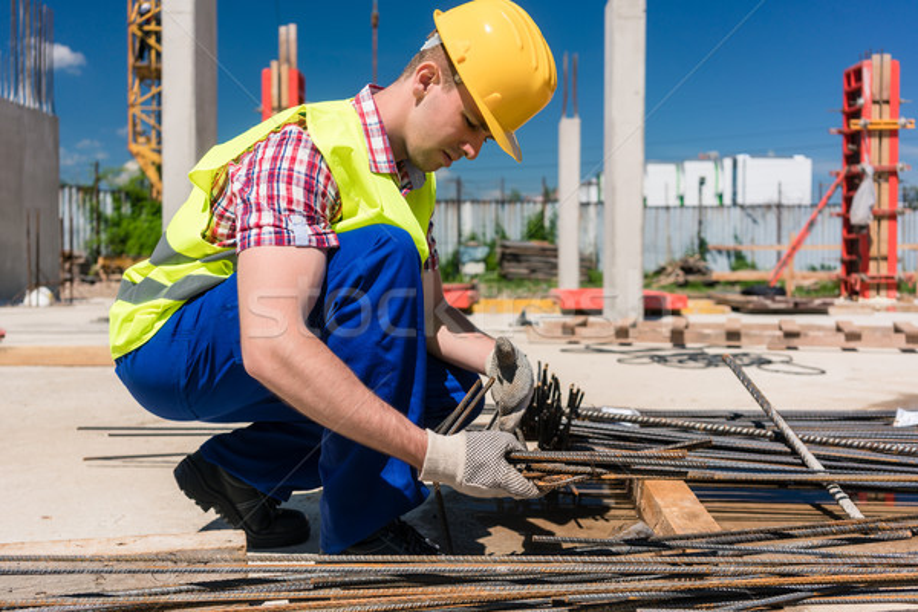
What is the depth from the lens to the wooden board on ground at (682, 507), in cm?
207.8
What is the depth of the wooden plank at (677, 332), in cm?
661.3
